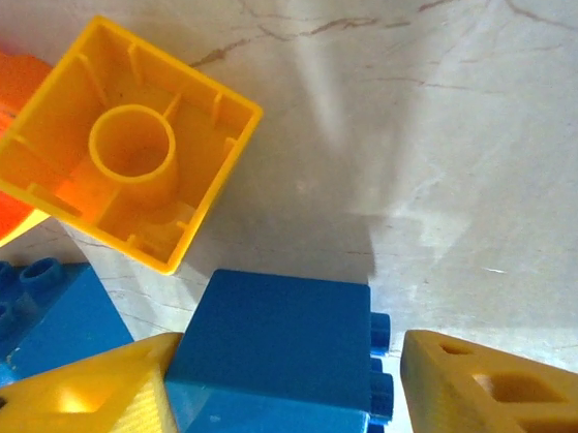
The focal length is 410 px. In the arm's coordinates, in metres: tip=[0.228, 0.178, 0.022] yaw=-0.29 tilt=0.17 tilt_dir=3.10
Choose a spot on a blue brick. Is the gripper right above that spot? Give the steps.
Blue brick: at (272, 349)
Going straight down, the gripper lands at: (294, 353)
Error right in the image ~ -0.003 m
Error up in the image ~ 0.013 m
Image right, in the arm's axes = (cos(yaw), sin(yaw)) = (cos(-0.29), sin(-0.29)) = (0.958, -0.286)
Image up, in the arm's axes = (-sin(yaw), cos(yaw)) = (0.286, 0.958)
Move = error right * image right + error up * image up = -0.003 * (0.958, -0.286) + 0.013 * (0.286, 0.958) = (0.001, 0.013) m
Goal = tip + move = (0.228, 0.178) + (0.001, 0.013) = (0.229, 0.191) m
Length of the move = sqrt(0.001**2 + 0.013**2) = 0.013 m
Lined up (within 0.02 m)? 0.013 < 0.02, so yes
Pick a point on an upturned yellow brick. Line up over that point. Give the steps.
Upturned yellow brick: at (118, 179)
Going straight down, the gripper lands at: (294, 353)
Error right in the image ~ -0.026 m
Error up in the image ~ 0.049 m
Image right, in the arm's axes = (cos(yaw), sin(yaw)) = (cos(-0.29), sin(-0.29)) = (0.958, -0.286)
Image up, in the arm's axes = (-sin(yaw), cos(yaw)) = (0.286, 0.958)
Move = error right * image right + error up * image up = -0.026 * (0.958, -0.286) + 0.049 * (0.286, 0.958) = (-0.011, 0.054) m
Goal = tip + move = (0.228, 0.178) + (-0.011, 0.054) = (0.217, 0.232) m
Length of the move = sqrt((-0.011)**2 + 0.054**2) = 0.055 m
Lined up already (within 0.02 m)? 0.055 >= 0.02, so no
